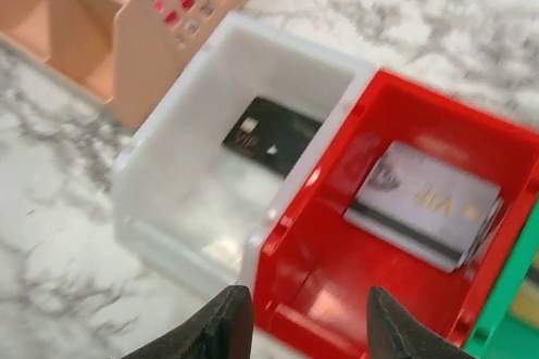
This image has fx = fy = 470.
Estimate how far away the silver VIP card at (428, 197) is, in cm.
34.8
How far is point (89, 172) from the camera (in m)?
0.40
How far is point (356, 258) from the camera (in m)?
0.34
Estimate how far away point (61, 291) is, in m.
0.37
